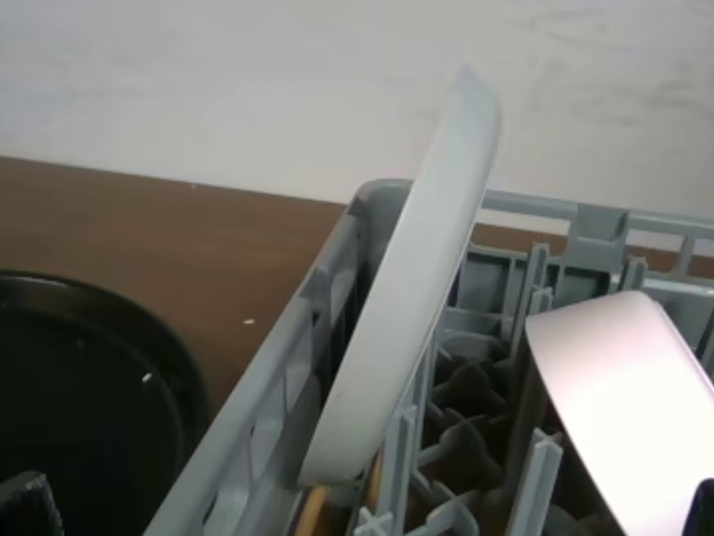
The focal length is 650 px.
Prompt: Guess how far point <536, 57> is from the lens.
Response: The image puts point <536, 57> at a depth of 55.5 centimeters.

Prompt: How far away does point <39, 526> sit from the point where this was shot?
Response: From the lens, point <39, 526> is about 9.0 centimeters away.

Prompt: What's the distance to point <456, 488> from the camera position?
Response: From where the picture was taken, point <456, 488> is about 31.1 centimeters away.

